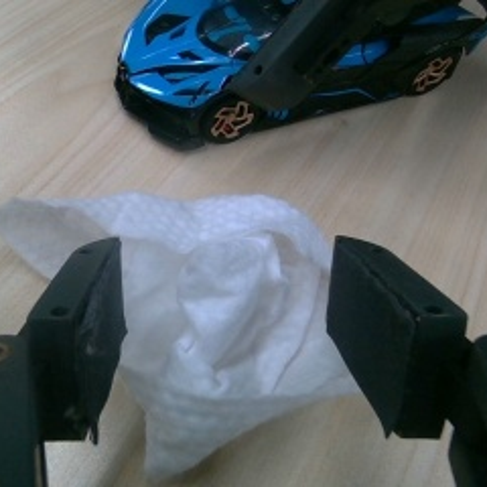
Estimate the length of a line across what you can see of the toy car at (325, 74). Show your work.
True size ≈ 14.0 cm
Edges: (116, 74), (451, 74)
Apparent size = 451 - 116 = 335 px
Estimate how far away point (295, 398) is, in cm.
10.2
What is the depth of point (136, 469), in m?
0.112
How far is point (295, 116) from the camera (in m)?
0.172
